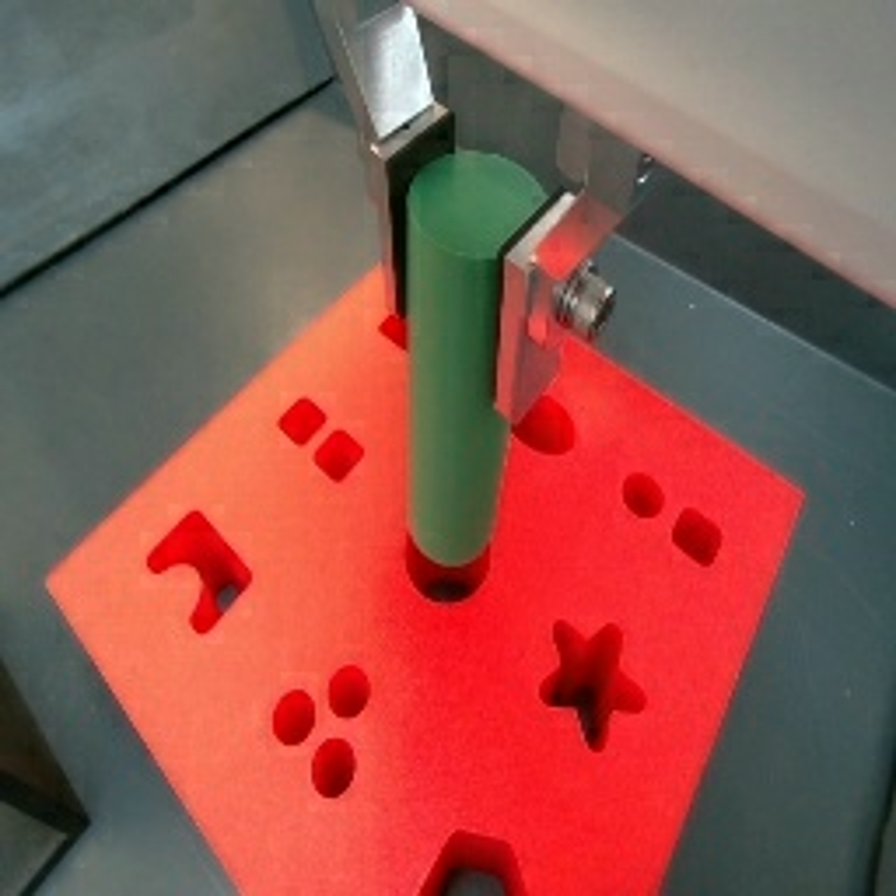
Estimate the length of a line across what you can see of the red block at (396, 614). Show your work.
Real span ≈ 24.5 cm
Edge pixels: (116, 511), (714, 731)
Apparent span = √((714 - 116)² + (731 - 511)²) = 637 px
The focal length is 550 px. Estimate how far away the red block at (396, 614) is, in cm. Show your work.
Depth = focal length · real span / apparent span = 550 · 24.5 / 637 = 21.2 cm
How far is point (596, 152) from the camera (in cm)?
10.1
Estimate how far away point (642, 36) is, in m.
0.068
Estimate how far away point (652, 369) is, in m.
0.341
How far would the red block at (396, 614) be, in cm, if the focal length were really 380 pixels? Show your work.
Depth = focal length · real span / apparent span = 380 · 24.5 / 637 = 14.6 cm
